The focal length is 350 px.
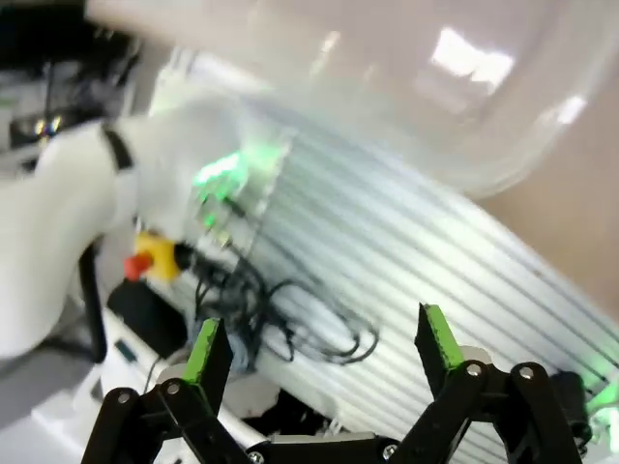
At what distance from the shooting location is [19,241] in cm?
19.3

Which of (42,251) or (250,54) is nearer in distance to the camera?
(42,251)

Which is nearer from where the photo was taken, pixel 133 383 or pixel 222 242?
pixel 222 242

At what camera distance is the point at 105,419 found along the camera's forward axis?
0.080 meters

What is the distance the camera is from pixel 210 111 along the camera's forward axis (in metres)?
0.441

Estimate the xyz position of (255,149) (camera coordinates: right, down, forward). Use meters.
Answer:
(-0.071, -0.118, 0.446)

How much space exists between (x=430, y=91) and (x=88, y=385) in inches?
32.34

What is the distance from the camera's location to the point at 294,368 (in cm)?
58.3

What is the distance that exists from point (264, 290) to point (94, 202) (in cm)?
29.4

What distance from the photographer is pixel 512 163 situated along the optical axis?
0.210 metres

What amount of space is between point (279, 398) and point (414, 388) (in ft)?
0.909

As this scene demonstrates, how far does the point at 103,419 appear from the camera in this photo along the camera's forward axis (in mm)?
79

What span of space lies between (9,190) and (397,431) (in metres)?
0.649

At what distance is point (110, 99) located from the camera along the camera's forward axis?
1.557 metres

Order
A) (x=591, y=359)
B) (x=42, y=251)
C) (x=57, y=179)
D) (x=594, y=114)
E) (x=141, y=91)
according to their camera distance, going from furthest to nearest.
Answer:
(x=141, y=91)
(x=591, y=359)
(x=57, y=179)
(x=42, y=251)
(x=594, y=114)

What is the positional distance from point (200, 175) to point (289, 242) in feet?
0.506

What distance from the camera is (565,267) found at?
215 mm

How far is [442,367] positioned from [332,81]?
8.37 inches

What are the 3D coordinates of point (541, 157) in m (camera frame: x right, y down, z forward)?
(0.157, -0.056, 0.198)

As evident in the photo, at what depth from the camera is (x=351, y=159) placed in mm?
411

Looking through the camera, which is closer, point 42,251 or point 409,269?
point 42,251

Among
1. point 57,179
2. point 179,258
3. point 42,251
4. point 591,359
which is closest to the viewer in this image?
point 42,251

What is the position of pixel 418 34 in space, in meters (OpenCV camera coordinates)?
(0.074, -0.139, 0.203)
